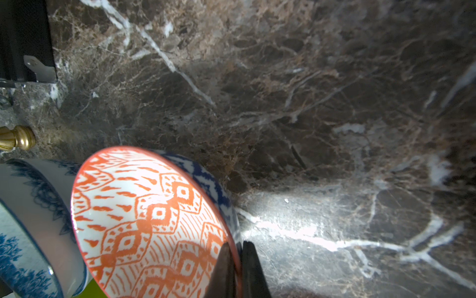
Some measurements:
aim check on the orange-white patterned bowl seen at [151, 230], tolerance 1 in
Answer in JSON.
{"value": false}
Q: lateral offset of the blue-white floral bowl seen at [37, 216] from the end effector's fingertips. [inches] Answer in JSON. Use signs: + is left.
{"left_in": 4.9}
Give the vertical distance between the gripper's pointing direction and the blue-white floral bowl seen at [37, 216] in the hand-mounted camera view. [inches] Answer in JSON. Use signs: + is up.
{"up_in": 0.4}
